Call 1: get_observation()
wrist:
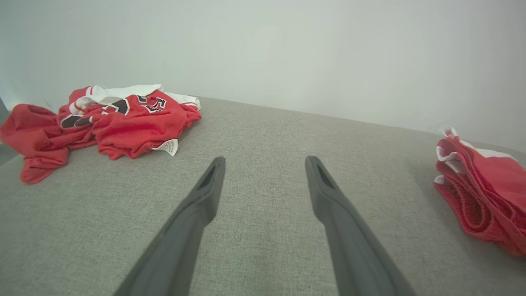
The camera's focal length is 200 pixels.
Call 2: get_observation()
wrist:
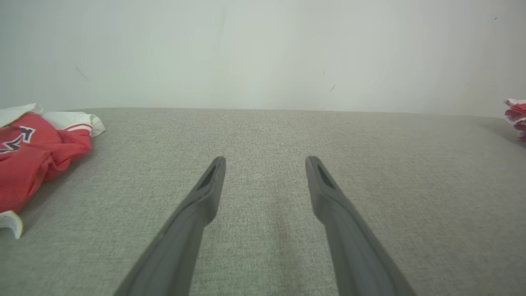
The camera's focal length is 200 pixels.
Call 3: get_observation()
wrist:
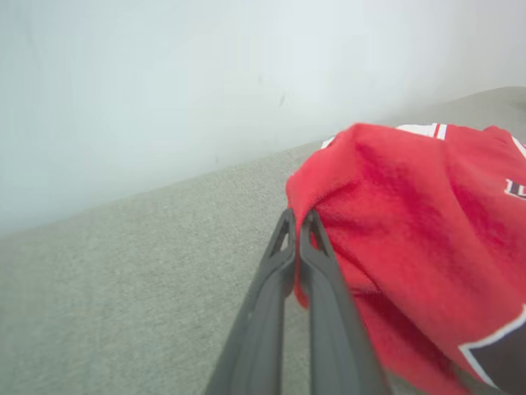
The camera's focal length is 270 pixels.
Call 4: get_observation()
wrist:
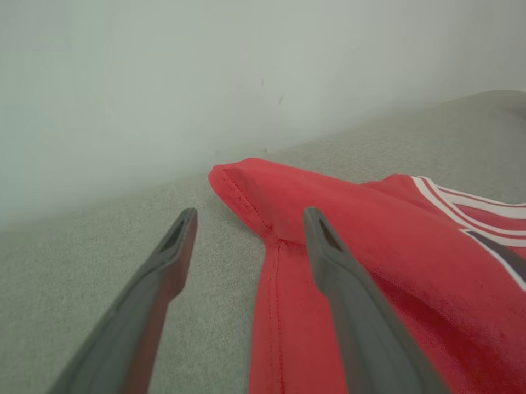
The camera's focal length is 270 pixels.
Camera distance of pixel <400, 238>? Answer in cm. 14.4 centimeters
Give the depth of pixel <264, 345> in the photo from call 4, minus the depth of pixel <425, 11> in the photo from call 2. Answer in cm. -27.6 centimeters
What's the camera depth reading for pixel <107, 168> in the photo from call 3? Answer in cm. 38.5 centimeters
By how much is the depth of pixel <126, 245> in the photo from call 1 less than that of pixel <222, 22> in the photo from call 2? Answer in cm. 23.5 centimeters
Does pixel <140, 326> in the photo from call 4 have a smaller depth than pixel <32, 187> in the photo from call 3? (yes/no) yes
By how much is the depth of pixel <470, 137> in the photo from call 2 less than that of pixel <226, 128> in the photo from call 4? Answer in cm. 13.6 centimeters
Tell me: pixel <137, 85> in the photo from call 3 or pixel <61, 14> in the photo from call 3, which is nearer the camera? pixel <61, 14> in the photo from call 3
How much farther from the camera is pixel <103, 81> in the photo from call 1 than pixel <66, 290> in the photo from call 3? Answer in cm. 42.4 centimeters
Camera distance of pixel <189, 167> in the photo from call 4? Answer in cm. 44.2 centimeters
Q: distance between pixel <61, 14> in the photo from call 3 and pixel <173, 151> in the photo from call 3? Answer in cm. 18.7 centimeters
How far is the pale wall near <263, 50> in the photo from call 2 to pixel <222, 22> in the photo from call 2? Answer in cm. 10.1 centimeters
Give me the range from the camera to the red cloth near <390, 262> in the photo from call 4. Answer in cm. 14.1 centimeters
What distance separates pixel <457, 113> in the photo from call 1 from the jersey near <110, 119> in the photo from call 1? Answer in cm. 88.3 centimeters
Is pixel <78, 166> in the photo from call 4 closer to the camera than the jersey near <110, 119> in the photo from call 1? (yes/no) no
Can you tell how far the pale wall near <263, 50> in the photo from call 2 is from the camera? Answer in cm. 43.9 centimeters
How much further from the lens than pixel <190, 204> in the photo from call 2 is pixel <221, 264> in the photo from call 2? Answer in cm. 4.9 centimeters
